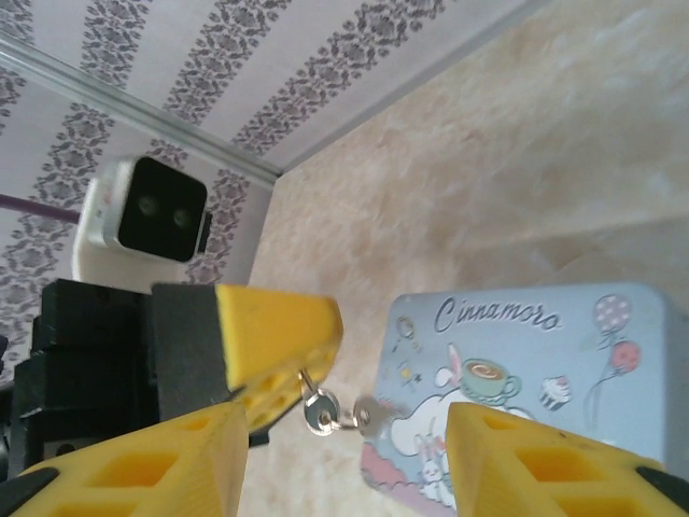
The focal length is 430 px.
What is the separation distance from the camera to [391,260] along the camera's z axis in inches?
17.99

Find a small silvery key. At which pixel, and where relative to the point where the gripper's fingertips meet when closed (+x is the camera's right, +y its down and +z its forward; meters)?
[320,409], offset (-0.009, 0.014, 0.049)

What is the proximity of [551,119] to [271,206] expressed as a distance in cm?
57.8

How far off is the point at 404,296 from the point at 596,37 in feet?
0.84

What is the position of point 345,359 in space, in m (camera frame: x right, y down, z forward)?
(0.000, 0.106, 0.467)

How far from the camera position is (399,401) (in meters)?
0.27

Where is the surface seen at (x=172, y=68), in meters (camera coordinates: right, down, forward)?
(-0.270, -0.306, 0.661)

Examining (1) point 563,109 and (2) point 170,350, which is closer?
(2) point 170,350

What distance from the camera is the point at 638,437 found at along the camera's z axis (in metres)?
0.16

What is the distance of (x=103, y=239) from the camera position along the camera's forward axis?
6.77 inches

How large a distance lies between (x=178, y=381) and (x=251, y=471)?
48.5 cm

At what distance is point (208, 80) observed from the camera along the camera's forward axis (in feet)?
2.21

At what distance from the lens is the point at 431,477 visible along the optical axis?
9.26 inches

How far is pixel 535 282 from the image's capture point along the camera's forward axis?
1.004ft

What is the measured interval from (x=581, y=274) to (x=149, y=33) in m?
0.63

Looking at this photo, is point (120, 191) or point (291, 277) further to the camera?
point (291, 277)

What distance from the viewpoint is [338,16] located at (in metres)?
0.50

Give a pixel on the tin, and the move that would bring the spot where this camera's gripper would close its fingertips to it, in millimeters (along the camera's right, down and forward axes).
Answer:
(538,357), offset (94, 11, 113)

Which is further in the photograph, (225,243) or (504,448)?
(225,243)
